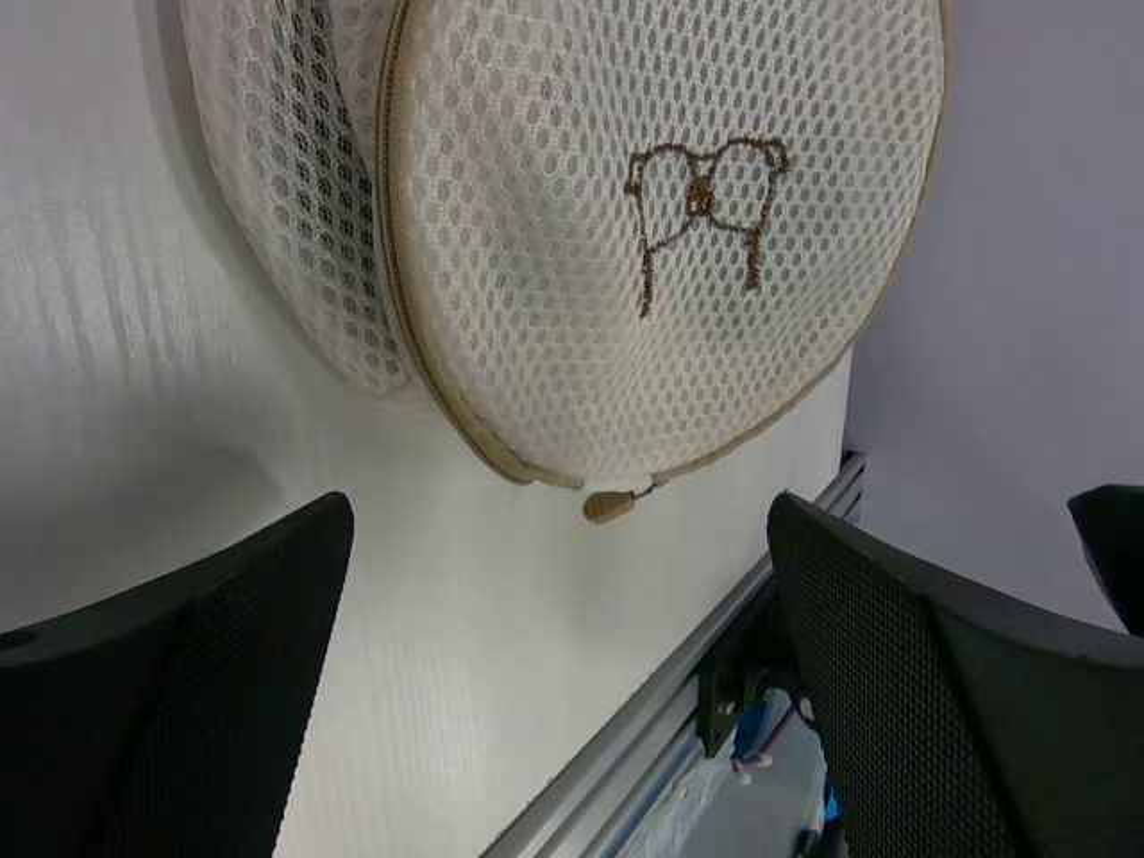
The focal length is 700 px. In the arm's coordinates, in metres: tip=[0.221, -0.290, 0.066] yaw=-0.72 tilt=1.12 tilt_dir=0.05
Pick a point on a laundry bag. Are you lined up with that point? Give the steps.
Laundry bag: pixel (614, 224)
Going straight down, the gripper lands at: (382, 480)
Gap right in the picture ≈ 0.021 m
Gap up in the picture ≈ 0.062 m
Picture right, in the arm's axes = (cos(yaw), sin(yaw)) = (cos(-0.72), sin(-0.72)) = (0.752, -0.659)
Picture up, in the arm's axes = (-sin(yaw), cos(yaw)) = (0.659, 0.752)
Move = gap right × picture right + gap up × picture up = 0.021 × (0.752, -0.659) + 0.062 × (0.659, 0.752) = (0.057, 0.033) m
Goal = tip + move = (0.221, -0.290) + (0.057, 0.033) = (0.278, -0.257) m
Distance to move = √(0.057² + 0.033²) = 0.066 m
Lined up (within 0.02 m)? 0.066 ≥ 0.02, so no
